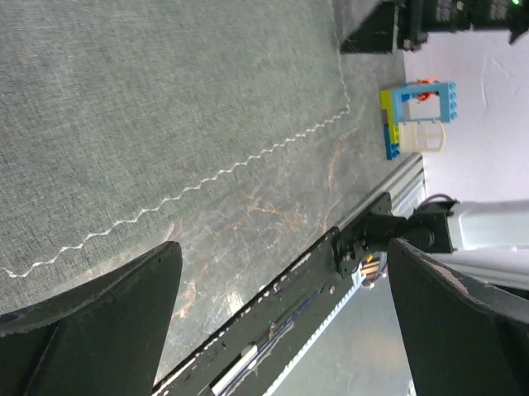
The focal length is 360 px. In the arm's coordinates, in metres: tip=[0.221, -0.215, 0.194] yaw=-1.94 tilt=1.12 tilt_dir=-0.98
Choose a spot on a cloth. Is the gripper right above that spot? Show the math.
Cloth: pixel (116, 106)
Going straight down, the gripper lands at: (95, 216)
Error right in the image ≈ 0.019 m
Error up in the image ≈ 0.084 m
Image right, in the arm's axes = (cos(yaw), sin(yaw)) = (cos(-1.94), sin(-1.94)) = (-0.361, -0.933)
Image up, in the arm's axes = (-sin(yaw), cos(yaw)) = (0.933, -0.361)
Move = error right × image right + error up × image up = 0.019 × (-0.361, -0.933) + 0.084 × (0.933, -0.361) = (0.072, -0.048) m
Goal = tip + move = (0.221, -0.215) + (0.072, -0.048) = (0.293, -0.263) m
Distance to move = √(0.072² + (-0.048)²) = 0.087 m
Lined up (within 0.02 m)? 0.087 ≥ 0.02, so no
